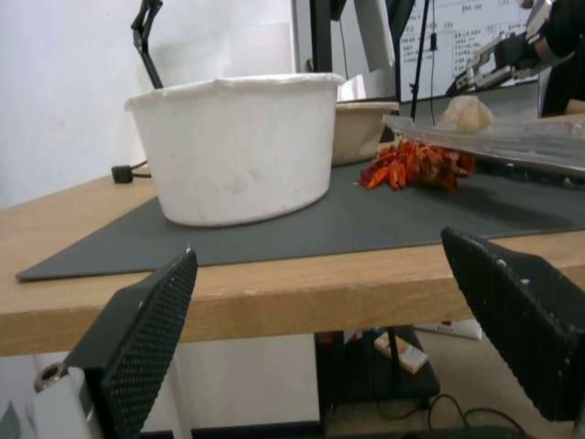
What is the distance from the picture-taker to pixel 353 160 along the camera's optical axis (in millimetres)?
472

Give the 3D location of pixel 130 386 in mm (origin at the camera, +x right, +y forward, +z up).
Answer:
(-41, 74, -32)

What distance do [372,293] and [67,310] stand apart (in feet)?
0.575

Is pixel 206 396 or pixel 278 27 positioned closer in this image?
pixel 278 27

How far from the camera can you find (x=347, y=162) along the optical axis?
470mm

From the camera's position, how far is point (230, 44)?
73.9 centimetres

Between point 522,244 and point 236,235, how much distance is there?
0.628 ft

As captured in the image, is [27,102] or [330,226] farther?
[27,102]

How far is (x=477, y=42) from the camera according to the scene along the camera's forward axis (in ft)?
7.585

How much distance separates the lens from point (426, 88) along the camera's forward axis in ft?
7.996

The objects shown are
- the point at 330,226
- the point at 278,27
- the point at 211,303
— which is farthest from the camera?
the point at 278,27

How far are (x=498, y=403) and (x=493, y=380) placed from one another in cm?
9.5

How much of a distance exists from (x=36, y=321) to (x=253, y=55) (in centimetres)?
66.6

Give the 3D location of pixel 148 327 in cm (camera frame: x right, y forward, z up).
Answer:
(-4.0, 8.3, -2.2)

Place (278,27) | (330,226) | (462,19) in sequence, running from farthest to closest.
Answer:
1. (462,19)
2. (278,27)
3. (330,226)

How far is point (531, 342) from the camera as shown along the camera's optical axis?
74 mm

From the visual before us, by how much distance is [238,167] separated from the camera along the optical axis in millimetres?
250

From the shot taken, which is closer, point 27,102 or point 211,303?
point 211,303

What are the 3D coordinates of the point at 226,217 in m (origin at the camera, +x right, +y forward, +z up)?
(-0.057, 0.263, 0.002)

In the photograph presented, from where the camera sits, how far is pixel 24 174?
889mm

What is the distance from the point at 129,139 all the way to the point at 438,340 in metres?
1.359

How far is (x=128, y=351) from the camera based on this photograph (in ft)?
0.242

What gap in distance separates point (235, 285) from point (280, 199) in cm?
11.3
